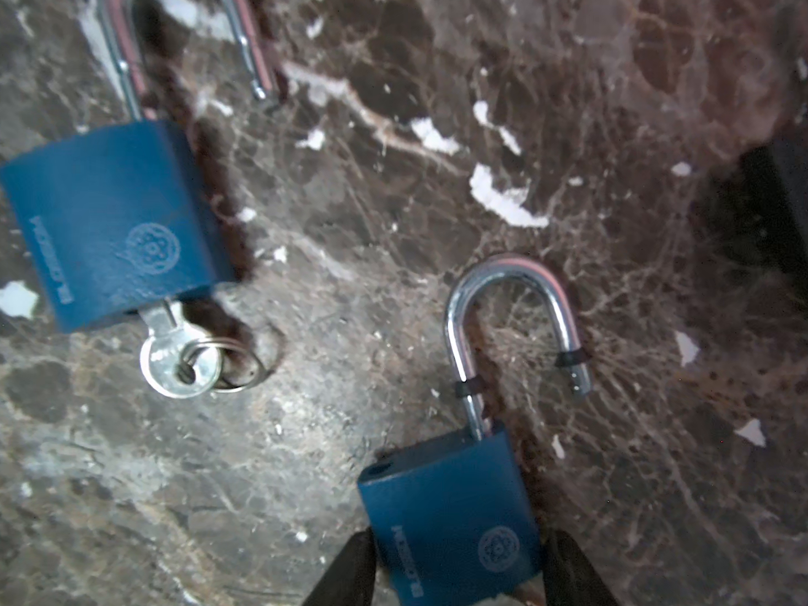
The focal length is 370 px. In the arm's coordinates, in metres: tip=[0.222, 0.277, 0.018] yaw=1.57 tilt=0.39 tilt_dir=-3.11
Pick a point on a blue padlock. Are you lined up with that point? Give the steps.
Blue padlock: at (456, 529)
Spot straight below the gripper: (451, 552)
Error right in the image ≈ 0.001 m
Error up in the image ≈ 0.011 m
Image right, in the arm's axes = (cos(yaw), sin(yaw)) = (cos(1.57), sin(1.57)) = (0.001, 1.000)
Image up, in the arm's axes = (-sin(yaw), cos(yaw)) = (-1.000, 0.001)
Move = error right · image right + error up · image up = 0.001 · (0.001, 1.000) + 0.011 · (-1.000, 0.001) = (-0.011, 0.001) m
Target = tip + move = (0.222, 0.277) + (-0.011, 0.001) = (0.211, 0.278) m
Length of the move = √((-0.011)² + 0.001²) = 0.011 m
Lined up (within 0.02 m)? 0.011 < 0.02, so yes
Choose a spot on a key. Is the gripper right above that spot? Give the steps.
Key: at (179, 363)
Spot straight below the gripper: (451, 552)
Error right in the image ≈ -0.064 m
Error up in the image ≈ 0.046 m
Image right, in the arm's axes = (cos(yaw), sin(yaw)) = (cos(1.57), sin(1.57)) = (0.001, 1.000)
Image up, in the arm's axes = (-sin(yaw), cos(yaw)) = (-1.000, 0.001)
Move = error right · image right + error up · image up = -0.064 · (0.001, 1.000) + 0.046 · (-1.000, 0.001) = (-0.046, -0.064) m
Target = tip + move = (0.222, 0.277) + (-0.046, -0.064) = (0.176, 0.213) m
Length of the move = √((-0.046)² + (-0.064)²) = 0.079 m
Lined up (within 0.02 m)? 0.079 ≥ 0.02, so no
